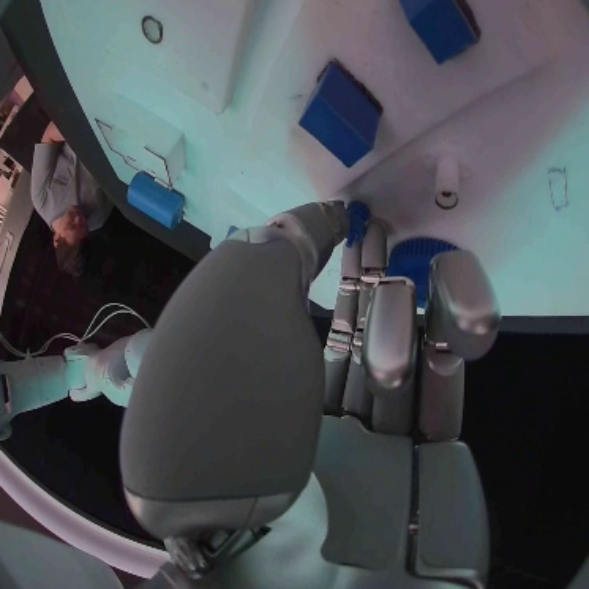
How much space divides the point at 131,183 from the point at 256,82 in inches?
7.54

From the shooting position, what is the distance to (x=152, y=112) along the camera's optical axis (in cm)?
11.0

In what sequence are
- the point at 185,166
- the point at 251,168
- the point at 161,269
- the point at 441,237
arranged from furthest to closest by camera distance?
the point at 161,269, the point at 185,166, the point at 251,168, the point at 441,237

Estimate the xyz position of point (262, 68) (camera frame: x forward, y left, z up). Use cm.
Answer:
(6.9, 1.3, 7.3)

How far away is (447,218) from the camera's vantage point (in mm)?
90

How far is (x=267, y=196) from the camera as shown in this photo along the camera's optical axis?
148 mm

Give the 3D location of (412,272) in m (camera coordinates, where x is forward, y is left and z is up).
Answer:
(0.118, -0.071, 0.010)

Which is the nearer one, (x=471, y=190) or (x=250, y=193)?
(x=471, y=190)

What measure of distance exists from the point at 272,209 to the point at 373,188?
83 millimetres

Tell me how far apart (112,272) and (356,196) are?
1048mm

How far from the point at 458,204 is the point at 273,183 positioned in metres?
0.11

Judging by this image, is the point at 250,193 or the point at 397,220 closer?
the point at 397,220

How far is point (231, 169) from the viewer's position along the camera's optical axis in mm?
139

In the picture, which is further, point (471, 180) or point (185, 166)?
point (185, 166)

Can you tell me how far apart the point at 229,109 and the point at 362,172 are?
0.236ft

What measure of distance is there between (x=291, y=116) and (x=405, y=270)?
0.09 m

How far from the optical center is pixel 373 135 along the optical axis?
5.7cm

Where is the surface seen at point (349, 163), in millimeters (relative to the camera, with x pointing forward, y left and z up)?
(64, -18, 34)

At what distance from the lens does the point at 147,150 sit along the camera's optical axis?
114 millimetres

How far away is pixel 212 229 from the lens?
26.0 centimetres

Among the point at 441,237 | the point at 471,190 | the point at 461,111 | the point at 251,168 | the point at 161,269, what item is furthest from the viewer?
the point at 161,269

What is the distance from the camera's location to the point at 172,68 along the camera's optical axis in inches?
2.75

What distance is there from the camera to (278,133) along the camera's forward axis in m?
0.09
